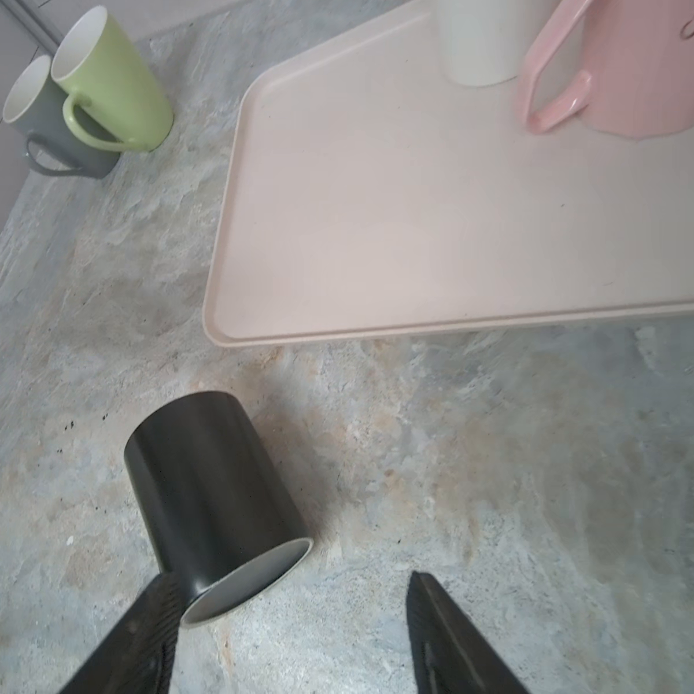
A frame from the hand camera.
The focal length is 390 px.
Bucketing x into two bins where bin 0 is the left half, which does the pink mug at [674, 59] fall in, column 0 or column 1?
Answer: column 1
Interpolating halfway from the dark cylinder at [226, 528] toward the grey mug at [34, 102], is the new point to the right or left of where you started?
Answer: left
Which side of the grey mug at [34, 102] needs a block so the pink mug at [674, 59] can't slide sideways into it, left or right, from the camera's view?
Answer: right
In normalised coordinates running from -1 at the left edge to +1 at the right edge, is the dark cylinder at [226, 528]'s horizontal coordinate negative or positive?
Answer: negative
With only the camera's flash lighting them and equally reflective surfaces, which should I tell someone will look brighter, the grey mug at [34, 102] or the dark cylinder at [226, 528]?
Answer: the dark cylinder
